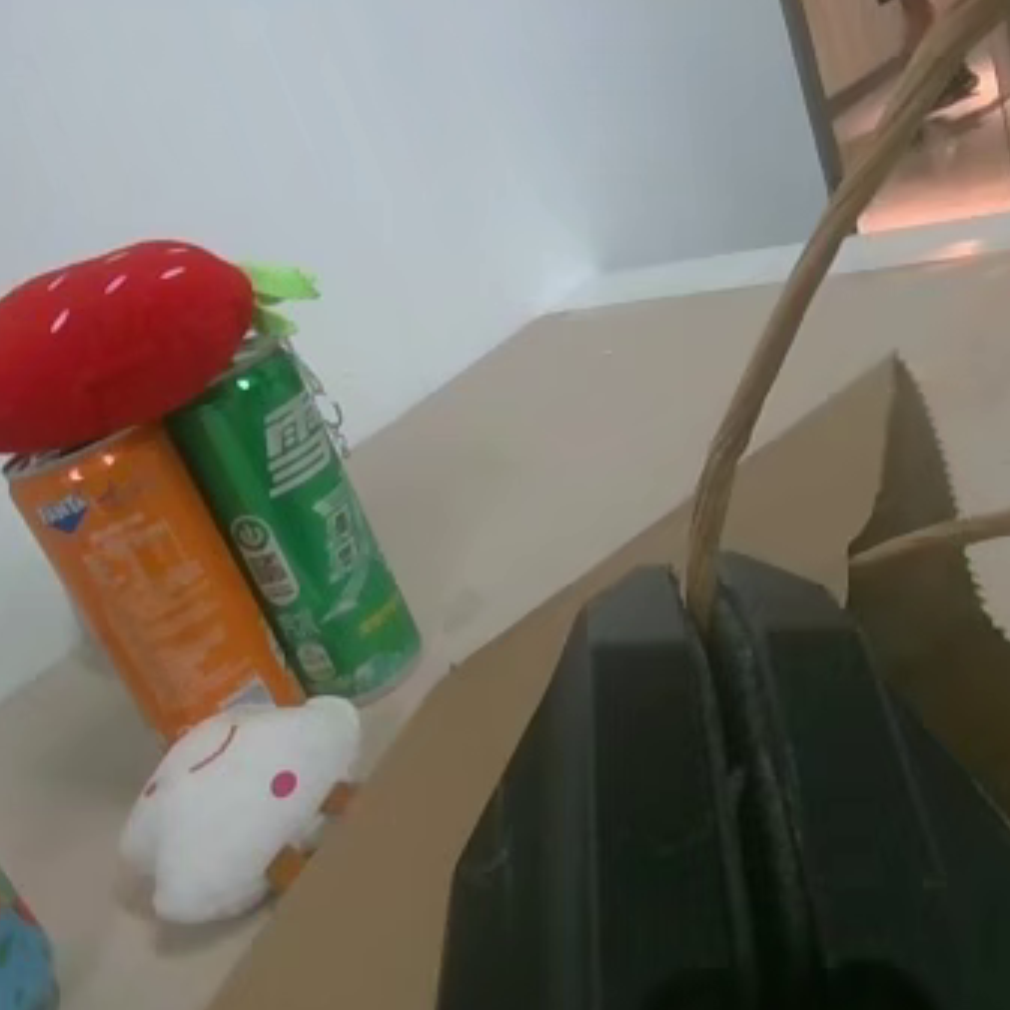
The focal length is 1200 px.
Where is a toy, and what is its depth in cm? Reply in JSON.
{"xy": [232, 813], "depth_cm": 37.8}
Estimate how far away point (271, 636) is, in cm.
45.4
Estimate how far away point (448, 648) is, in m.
0.49
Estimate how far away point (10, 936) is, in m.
0.36
